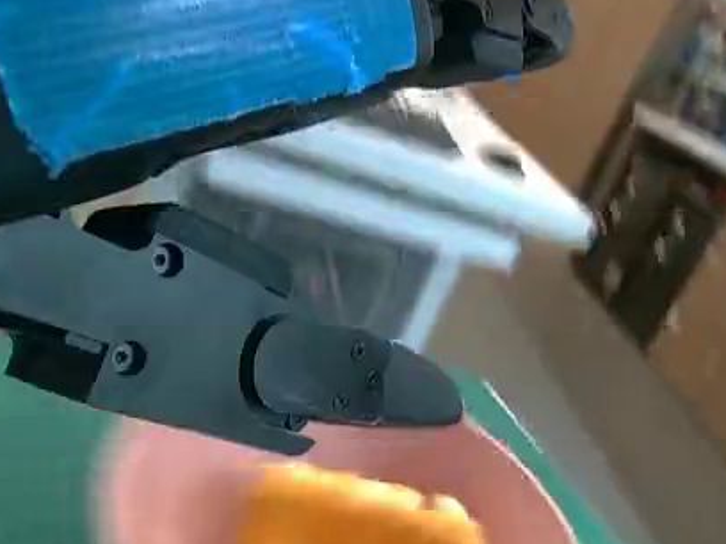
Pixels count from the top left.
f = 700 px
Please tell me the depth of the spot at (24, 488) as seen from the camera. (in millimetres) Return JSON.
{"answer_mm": 342}
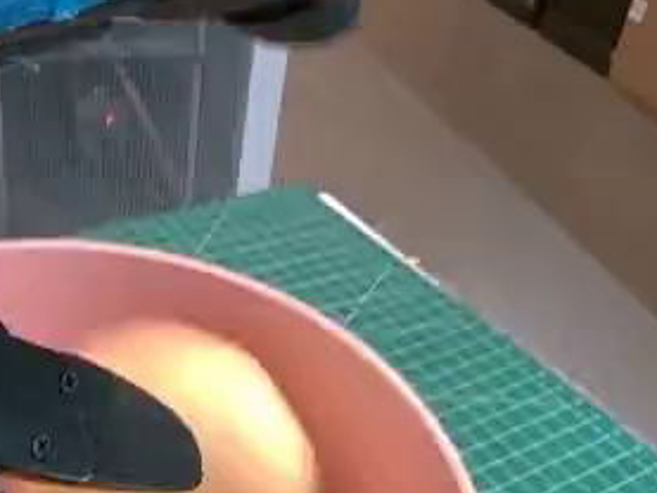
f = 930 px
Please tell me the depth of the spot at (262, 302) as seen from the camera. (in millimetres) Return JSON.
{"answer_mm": 255}
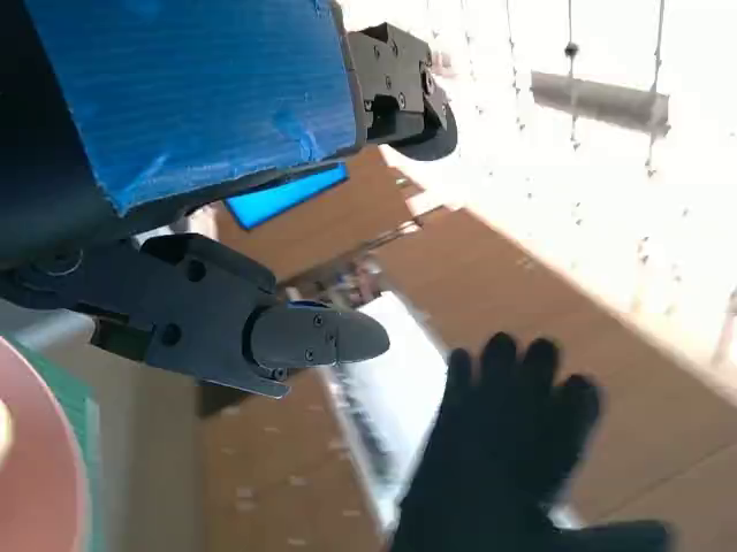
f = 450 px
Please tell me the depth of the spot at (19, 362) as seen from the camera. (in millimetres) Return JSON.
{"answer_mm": 290}
